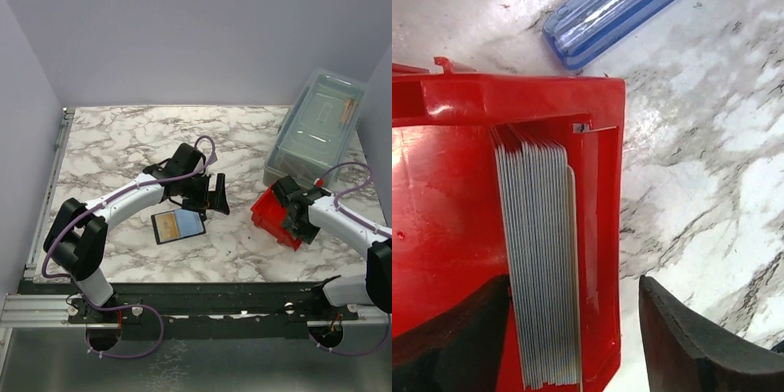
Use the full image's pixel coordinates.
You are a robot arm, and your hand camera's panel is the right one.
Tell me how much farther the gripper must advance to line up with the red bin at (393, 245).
2.1 cm
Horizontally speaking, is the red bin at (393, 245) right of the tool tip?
no
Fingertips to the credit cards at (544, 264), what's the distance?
3.2 cm
